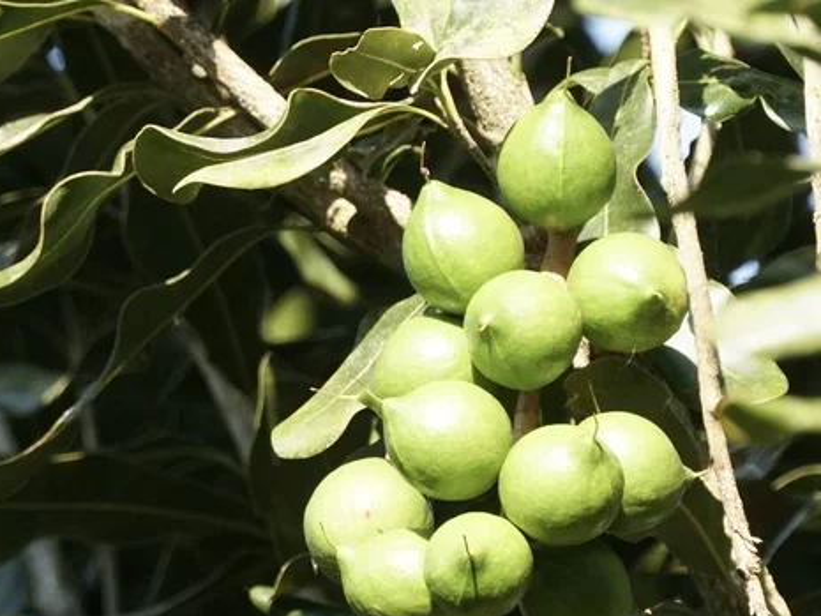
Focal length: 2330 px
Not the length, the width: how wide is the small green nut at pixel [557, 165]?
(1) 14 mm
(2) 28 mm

(2) 28 mm

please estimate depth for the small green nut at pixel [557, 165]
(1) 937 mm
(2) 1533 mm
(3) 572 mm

(3) 572 mm

